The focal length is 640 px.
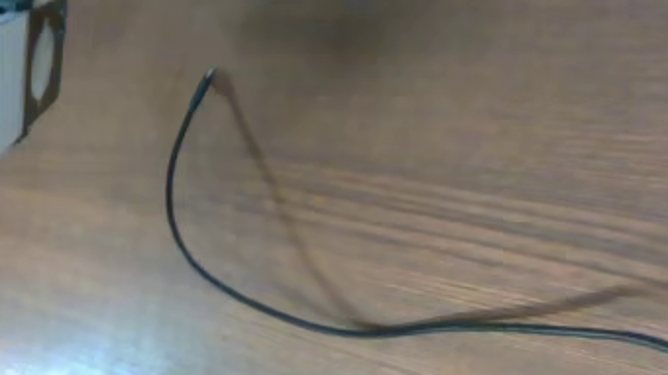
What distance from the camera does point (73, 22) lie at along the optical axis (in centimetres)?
55.2

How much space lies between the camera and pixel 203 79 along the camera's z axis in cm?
46.4

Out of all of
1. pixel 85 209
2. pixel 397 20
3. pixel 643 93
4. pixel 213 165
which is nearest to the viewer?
pixel 643 93

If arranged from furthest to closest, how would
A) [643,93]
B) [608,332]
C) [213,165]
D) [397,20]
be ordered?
[213,165]
[397,20]
[643,93]
[608,332]

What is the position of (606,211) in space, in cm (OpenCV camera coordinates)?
(13.0, 1.2, 32.9)

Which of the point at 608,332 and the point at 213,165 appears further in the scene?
the point at 213,165

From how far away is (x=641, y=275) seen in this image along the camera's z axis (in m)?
0.32

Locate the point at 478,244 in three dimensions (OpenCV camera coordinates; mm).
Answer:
(76, 31, 355)

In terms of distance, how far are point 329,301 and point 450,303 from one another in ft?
0.24

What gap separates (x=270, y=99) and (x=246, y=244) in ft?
0.33

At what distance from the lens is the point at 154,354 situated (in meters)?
0.45

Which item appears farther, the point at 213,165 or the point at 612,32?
the point at 213,165

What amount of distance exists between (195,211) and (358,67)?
0.503ft

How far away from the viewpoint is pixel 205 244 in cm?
44.2

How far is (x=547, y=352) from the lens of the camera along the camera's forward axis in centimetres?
33.1

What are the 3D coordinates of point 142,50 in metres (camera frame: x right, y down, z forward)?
(-0.156, -0.112, 0.503)

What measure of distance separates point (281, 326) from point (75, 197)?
23.0cm

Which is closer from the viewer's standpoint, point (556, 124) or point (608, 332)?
point (608, 332)

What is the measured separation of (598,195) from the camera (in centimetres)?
33.1

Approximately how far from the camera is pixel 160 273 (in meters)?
0.46

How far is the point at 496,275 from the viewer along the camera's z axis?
348mm

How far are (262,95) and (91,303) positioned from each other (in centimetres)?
21.8

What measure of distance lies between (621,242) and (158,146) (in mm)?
317
